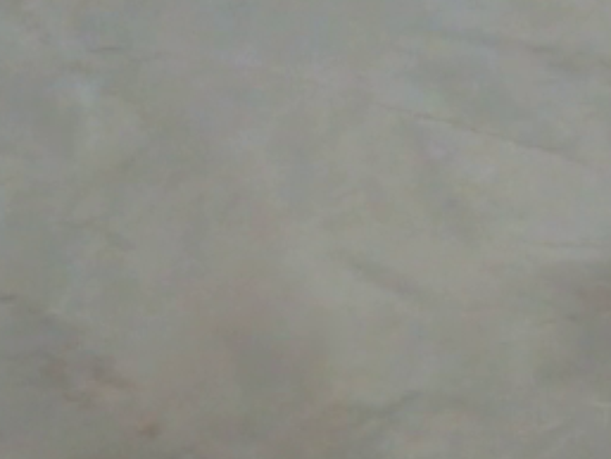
**Question:** Depth estimate for pixel [429, 267], please. Round it.
**Answer:** 21 cm

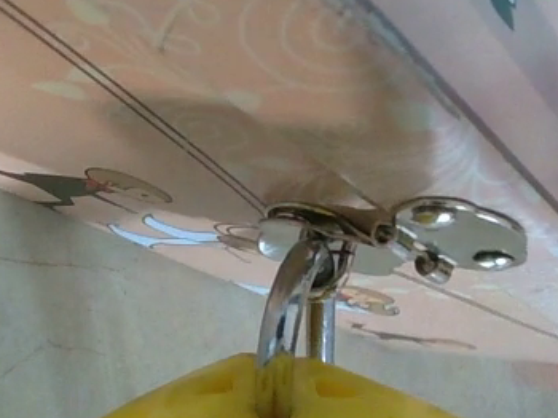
**Question:** Depth estimate for pixel [397, 259], please. Round it.
**Answer:** 9 cm

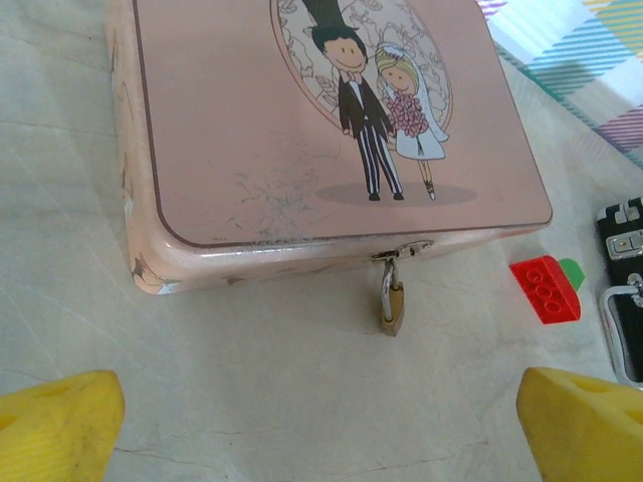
**Question:** Depth estimate for pixel [313, 210], please. Round it.
**Answer:** 16 cm

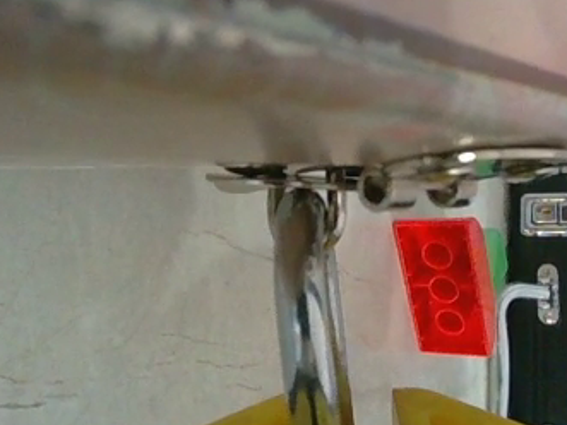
**Question:** Depth estimate for pixel [38, 175], please. Round it.
**Answer:** 13 cm

